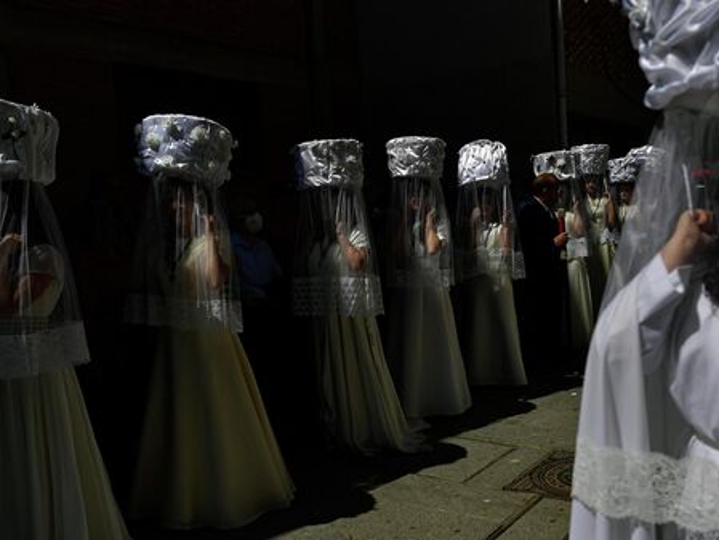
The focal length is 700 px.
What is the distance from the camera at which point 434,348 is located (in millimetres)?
5905

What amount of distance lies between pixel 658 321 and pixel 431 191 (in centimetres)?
419

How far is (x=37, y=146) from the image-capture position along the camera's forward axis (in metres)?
3.20

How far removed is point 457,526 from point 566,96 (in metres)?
7.07

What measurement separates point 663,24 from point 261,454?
3192 mm

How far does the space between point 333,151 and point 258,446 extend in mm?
2034

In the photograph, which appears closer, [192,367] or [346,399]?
[192,367]

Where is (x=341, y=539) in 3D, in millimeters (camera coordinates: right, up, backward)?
(-89, -1394, -3654)

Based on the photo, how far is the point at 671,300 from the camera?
166 centimetres

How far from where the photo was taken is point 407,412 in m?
5.74

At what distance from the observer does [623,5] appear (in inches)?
69.6

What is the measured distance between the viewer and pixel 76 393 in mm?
3371

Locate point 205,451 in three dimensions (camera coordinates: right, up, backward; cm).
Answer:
(-84, -100, -394)

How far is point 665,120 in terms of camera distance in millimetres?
1742

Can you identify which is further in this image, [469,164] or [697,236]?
[469,164]

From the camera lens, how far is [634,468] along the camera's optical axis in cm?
173

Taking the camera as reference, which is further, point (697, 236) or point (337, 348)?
point (337, 348)

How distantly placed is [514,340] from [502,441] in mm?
1790

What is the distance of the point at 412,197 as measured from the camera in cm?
578

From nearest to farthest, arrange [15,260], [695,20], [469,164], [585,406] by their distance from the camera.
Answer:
[695,20] < [585,406] < [15,260] < [469,164]

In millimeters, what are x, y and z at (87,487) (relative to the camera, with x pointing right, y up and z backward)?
(-1273, -1022, -3384)

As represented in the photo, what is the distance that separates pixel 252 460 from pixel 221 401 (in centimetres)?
40

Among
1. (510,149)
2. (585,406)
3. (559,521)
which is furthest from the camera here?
(510,149)
